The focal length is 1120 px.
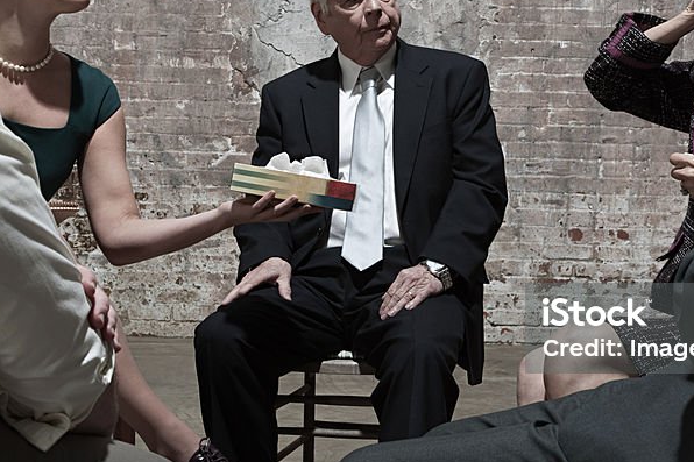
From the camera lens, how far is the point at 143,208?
19.8ft

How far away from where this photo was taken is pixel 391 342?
2903mm

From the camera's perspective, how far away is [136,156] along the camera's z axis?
600cm

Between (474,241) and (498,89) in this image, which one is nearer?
(474,241)

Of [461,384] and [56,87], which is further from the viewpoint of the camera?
[461,384]

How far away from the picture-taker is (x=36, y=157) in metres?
2.81

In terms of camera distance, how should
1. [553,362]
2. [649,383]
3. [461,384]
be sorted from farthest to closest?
[461,384] > [553,362] > [649,383]

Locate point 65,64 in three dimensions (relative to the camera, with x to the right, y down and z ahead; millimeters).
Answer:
(-744, -442, 2990)

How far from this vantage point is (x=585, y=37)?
227 inches

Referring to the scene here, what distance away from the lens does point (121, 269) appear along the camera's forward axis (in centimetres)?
602

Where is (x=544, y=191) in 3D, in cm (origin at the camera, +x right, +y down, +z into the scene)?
(105, -21, 591)

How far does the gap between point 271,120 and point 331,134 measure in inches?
8.0

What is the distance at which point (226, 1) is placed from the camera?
588 cm

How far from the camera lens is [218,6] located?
5887 millimetres

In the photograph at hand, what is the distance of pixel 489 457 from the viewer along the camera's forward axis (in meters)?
1.61

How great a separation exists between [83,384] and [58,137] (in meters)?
1.50

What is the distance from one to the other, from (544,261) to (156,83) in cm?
227

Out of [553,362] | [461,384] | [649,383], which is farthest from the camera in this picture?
[461,384]

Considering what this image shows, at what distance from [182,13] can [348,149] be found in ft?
9.20

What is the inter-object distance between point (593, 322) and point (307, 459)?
0.99 meters

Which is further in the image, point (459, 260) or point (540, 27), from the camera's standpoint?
point (540, 27)

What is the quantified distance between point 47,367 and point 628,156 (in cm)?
482

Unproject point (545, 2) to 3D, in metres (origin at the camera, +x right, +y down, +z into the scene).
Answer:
(1.04, -1.20, 5.78)
